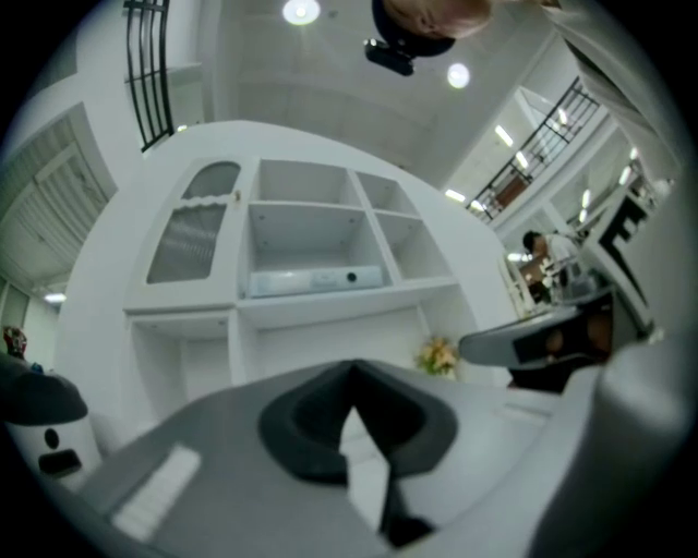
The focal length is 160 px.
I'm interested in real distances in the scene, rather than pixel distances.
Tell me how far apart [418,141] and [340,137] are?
7.827 feet

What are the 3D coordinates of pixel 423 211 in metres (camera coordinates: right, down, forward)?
(0.592, -0.561, 1.239)

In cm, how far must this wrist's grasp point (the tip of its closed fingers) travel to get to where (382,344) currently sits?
53.8

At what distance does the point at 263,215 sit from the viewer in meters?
0.471

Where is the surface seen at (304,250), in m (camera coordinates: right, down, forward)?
(-0.201, -0.127, 0.682)

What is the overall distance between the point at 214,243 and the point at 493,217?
5621 mm

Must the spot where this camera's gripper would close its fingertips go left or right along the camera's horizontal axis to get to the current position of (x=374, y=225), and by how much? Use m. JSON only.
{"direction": "right", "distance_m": 0.070}

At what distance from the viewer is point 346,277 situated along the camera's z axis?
15.61 inches

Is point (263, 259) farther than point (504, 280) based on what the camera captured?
No

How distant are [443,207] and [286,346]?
1.791 meters

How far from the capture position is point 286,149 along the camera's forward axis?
44.08 inches

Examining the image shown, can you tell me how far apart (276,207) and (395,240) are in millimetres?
544

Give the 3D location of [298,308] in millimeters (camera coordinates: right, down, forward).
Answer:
(-128, 70, 380)

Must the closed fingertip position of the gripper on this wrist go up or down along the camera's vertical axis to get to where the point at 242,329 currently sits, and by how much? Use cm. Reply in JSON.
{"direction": "down", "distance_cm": 5.5}

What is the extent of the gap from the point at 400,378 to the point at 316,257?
65.6 centimetres

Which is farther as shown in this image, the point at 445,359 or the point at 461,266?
the point at 461,266

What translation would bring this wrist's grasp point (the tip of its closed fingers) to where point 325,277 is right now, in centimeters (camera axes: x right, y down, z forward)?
(-6.9, -5.9, 26.9)

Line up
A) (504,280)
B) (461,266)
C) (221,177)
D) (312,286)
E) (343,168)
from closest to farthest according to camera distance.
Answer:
(312,286), (221,177), (343,168), (461,266), (504,280)

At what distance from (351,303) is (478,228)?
206.4 cm

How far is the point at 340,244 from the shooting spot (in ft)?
2.331

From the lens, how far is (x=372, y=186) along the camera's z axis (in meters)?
0.802

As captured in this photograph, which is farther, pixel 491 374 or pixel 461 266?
pixel 461 266

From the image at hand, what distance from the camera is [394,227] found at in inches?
26.93

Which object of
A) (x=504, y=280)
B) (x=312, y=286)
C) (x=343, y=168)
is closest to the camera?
(x=312, y=286)

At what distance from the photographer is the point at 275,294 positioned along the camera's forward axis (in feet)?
1.084

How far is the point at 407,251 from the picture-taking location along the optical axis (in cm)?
78.1

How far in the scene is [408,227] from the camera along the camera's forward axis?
0.704m
